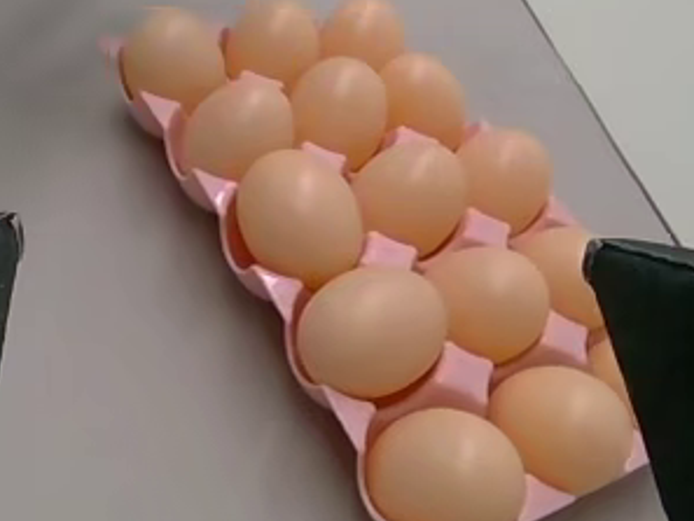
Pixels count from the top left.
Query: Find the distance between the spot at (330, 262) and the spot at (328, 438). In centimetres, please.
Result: 5.6
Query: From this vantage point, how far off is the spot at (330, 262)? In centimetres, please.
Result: 29.8
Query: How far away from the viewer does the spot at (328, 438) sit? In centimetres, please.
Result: 30.1
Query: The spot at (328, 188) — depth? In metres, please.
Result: 0.303
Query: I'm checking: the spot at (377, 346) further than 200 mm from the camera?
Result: Yes
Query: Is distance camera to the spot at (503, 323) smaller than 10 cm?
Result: No
